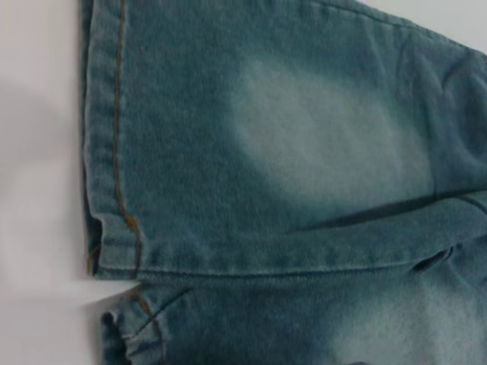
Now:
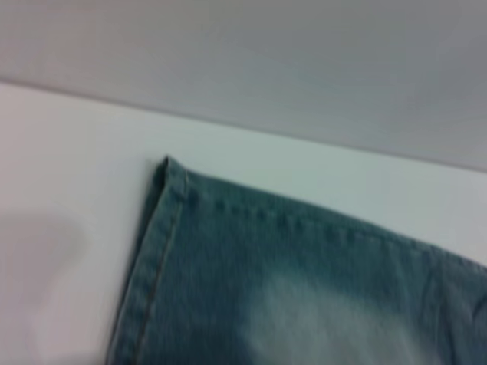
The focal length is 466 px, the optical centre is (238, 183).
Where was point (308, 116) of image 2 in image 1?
out of view
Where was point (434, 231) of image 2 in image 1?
[405, 7]
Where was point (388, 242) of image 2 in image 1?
[361, 17]
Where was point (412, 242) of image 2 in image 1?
[385, 15]
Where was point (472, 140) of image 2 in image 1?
out of view
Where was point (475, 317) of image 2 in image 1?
[446, 90]
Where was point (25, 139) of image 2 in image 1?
out of view
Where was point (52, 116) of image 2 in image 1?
out of view
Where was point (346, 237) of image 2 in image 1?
[318, 11]
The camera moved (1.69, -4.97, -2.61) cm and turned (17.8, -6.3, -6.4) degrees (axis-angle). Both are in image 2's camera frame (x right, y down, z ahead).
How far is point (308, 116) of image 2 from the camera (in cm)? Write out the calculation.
In image 1: out of view, so can't triangulate
Depth by eye ≈ 40.6 cm
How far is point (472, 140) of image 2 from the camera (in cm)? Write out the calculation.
In image 1: out of view, so can't triangulate
Depth by eye ≈ 48.6 cm
